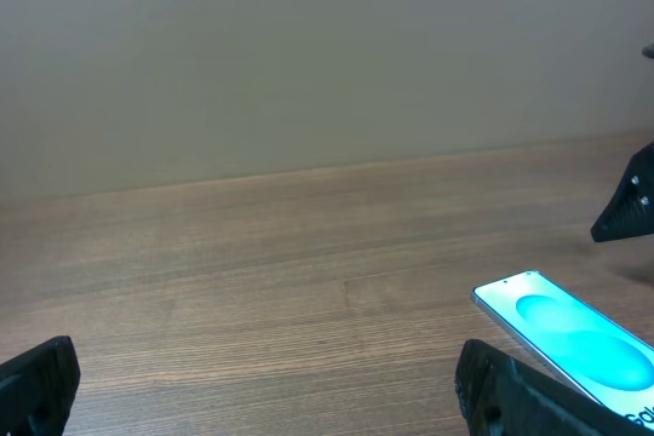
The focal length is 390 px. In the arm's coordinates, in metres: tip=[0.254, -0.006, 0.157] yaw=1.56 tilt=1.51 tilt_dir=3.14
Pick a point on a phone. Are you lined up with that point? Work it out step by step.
Phone: at (608, 363)
Going straight down, the gripper lands: below the image
Error right in the image: about 0.218 m
Error up in the image: about 0.120 m
Image right, in the arm's axes = (cos(yaw), sin(yaw)) = (cos(1.56), sin(1.56)) = (0.011, 1.000)
Image up, in the arm's axes = (-sin(yaw), cos(yaw)) = (-1.000, 0.011)
Move = error right * image right + error up * image up = 0.218 * (0.011, 1.000) + 0.120 * (-1.000, 0.011) = (-0.118, 0.219) m
Goal = tip + move = (0.254, -0.006) + (-0.118, 0.219) = (0.136, 0.213) m
Length of the move = sqrt((-0.118)^2 + 0.219^2) = 0.249 m
Lined up (within 0.02 m)? 0.249 >= 0.02, so no
